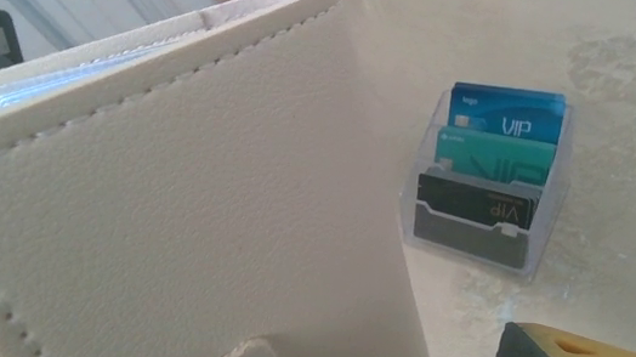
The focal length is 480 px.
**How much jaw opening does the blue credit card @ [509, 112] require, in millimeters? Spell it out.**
Thirty-seven millimetres.

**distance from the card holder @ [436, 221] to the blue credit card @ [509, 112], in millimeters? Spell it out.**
One hundred millimetres.

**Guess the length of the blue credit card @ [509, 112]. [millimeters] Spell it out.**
Eighty-four millimetres.

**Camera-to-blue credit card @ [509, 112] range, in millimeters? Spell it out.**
Three hundred sixty-three millimetres.

